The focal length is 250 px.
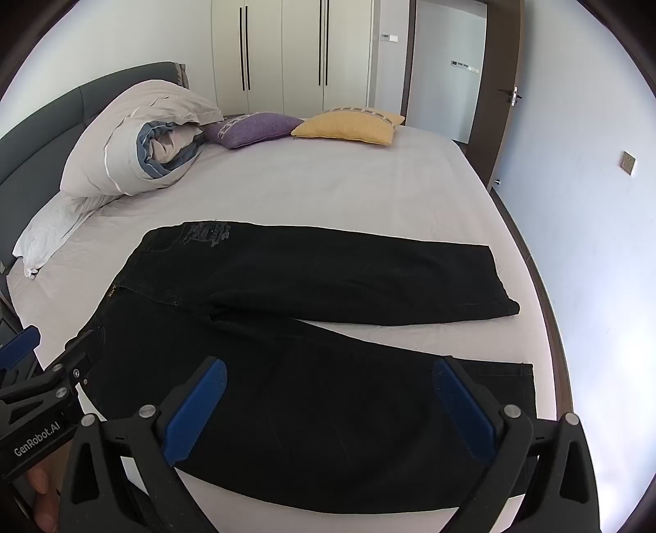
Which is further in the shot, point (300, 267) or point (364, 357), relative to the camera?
point (300, 267)

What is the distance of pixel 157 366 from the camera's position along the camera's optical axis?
258 millimetres

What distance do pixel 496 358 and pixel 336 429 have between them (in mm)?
230

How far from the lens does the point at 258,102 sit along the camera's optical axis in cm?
196.0

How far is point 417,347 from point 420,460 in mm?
143

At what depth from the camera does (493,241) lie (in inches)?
18.02

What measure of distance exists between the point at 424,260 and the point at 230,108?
2705 millimetres

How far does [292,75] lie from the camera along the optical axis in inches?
67.60

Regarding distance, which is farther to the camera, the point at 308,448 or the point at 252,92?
the point at 252,92

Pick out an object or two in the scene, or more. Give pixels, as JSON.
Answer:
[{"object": "pale printed design", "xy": [207, 234]}]

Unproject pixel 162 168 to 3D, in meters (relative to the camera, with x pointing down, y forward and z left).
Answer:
(-0.363, 0.607, 0.529)

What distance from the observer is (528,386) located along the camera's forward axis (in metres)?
0.239

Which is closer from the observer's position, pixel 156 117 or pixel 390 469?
pixel 390 469

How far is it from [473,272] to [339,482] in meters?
0.357

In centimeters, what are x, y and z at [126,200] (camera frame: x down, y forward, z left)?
(-29.6, 64.4, 72.3)

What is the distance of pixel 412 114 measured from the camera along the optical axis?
262.9 cm

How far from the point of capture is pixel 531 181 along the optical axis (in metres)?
1.231

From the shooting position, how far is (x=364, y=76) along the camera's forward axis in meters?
1.647
